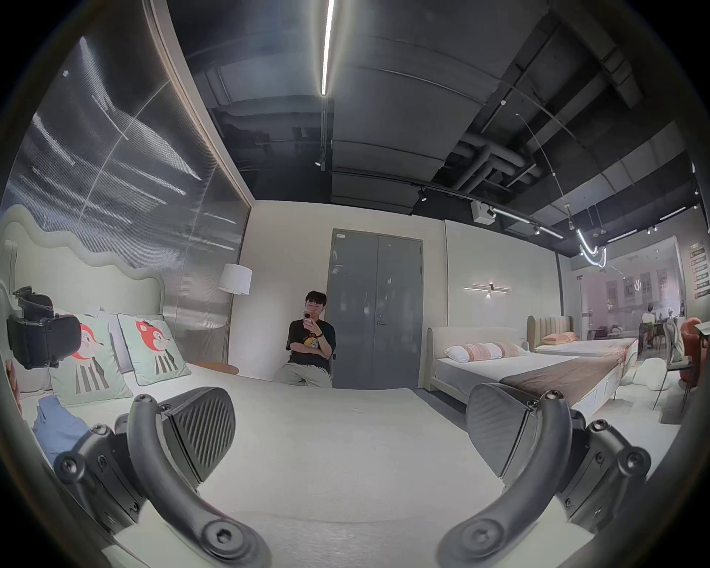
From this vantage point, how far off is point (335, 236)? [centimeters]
Point (335, 236) appears at a camera distance of 310.5 centimeters.
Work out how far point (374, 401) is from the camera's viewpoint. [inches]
The distance between the lens and point (374, 401) is 41.5 inches.
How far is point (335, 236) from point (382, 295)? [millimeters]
The 3D distance between point (335, 236) and point (382, 295) comes to 1126 millimeters.
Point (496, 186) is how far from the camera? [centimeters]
The range from the camera to point (496, 186) is 335.5 centimeters.
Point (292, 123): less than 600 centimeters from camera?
yes
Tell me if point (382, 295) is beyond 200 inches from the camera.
no
